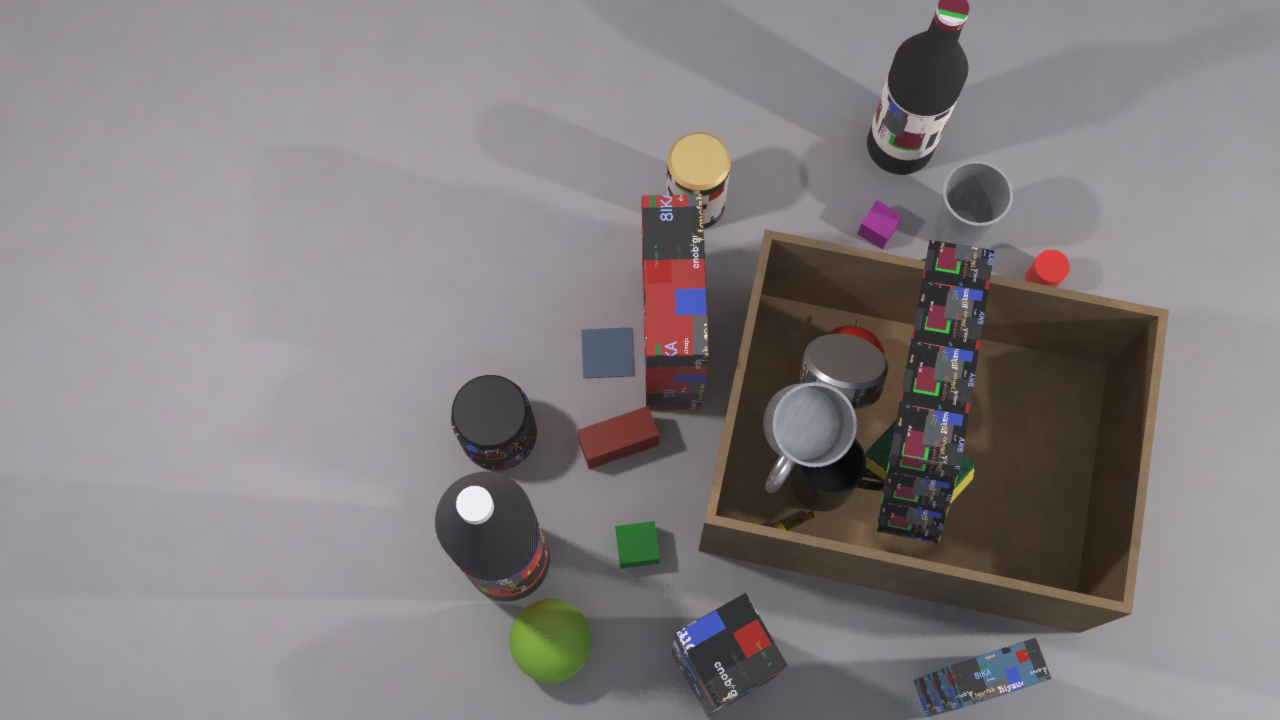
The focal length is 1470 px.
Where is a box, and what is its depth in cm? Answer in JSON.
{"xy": [727, 654], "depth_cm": 130.6}
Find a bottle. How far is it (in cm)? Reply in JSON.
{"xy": [920, 93], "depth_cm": 147.0}
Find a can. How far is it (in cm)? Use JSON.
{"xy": [700, 172], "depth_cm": 152.2}
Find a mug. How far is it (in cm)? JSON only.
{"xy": [807, 428], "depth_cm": 144.0}
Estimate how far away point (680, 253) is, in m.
1.41
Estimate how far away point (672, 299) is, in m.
1.39
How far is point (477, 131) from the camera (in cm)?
167.0
